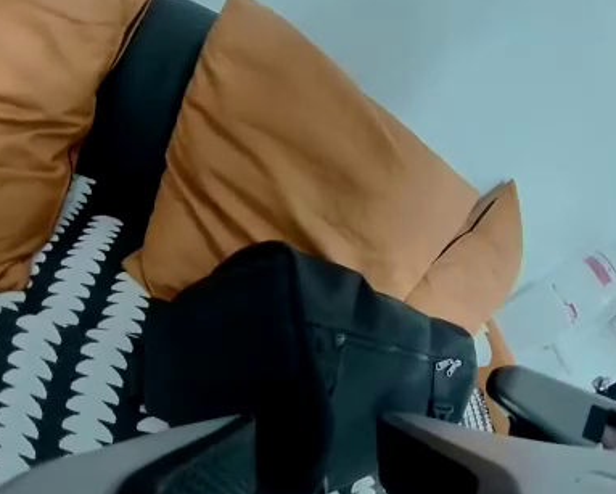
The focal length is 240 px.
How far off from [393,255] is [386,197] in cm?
9.7

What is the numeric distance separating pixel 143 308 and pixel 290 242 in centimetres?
18.8

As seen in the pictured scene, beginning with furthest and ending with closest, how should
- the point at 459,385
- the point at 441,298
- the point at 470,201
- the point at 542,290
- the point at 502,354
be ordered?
the point at 542,290 > the point at 502,354 > the point at 441,298 > the point at 470,201 > the point at 459,385

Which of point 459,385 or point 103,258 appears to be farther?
point 459,385

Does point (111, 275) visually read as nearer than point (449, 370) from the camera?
Yes

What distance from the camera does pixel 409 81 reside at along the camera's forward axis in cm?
40.2

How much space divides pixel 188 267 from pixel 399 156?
11.33 inches

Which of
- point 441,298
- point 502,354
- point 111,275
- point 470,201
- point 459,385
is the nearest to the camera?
point 111,275

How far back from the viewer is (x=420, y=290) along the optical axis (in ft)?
1.740

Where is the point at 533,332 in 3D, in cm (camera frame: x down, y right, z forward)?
(36.5, 110.6, 85.8)

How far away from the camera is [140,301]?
0.802 feet

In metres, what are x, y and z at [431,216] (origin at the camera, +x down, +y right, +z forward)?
(-0.055, 0.199, 0.372)

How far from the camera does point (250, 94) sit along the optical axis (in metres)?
0.235

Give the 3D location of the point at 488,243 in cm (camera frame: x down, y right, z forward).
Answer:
(-2.6, 45.6, 53.4)

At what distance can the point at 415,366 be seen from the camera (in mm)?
259

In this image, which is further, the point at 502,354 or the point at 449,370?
the point at 502,354

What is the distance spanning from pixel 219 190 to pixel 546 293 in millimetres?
1444

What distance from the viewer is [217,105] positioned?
0.235 metres

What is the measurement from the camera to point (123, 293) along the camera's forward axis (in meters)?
0.237

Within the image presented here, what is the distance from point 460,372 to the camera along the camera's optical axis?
0.962ft

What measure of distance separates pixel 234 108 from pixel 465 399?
47.2 cm

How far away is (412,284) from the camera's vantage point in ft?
1.482

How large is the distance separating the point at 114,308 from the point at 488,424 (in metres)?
0.990
